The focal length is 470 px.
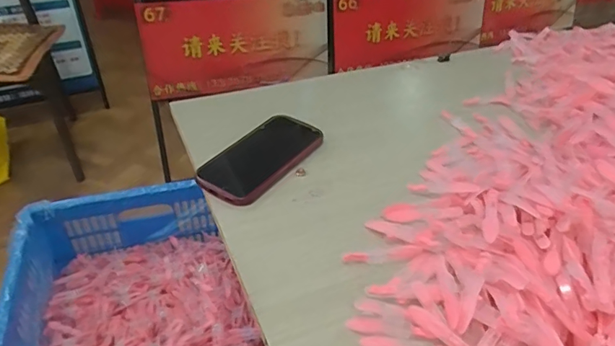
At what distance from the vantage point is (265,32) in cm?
141.9

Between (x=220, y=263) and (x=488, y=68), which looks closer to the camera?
(x=488, y=68)

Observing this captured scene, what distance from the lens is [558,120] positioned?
63.6 cm

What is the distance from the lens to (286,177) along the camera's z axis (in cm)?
55.0

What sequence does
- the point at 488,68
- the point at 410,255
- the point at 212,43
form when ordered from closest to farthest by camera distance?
the point at 410,255
the point at 488,68
the point at 212,43

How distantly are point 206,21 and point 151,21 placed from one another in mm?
148

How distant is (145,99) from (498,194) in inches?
62.32

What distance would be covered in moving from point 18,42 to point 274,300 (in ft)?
4.58

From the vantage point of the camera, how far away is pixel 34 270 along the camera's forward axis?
91.6 centimetres

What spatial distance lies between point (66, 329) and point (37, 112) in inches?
46.85

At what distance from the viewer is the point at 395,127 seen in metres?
0.64

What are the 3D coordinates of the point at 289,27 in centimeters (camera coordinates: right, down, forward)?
(-5.6, -44.1, 143.2)

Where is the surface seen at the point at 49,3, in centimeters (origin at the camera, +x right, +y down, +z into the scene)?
(-88.3, -58.2, 162.4)

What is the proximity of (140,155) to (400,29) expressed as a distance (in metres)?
0.99

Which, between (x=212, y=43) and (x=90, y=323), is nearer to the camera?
(x=90, y=323)

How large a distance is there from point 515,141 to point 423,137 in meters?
0.11

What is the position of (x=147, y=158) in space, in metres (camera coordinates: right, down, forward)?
(-0.558, -0.052, 1.656)

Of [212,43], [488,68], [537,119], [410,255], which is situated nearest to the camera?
[410,255]

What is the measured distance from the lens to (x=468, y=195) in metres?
0.51

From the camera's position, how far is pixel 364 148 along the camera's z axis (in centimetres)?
60.3

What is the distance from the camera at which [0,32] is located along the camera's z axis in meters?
1.43

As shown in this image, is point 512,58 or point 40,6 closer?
point 512,58

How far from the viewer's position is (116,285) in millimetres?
997
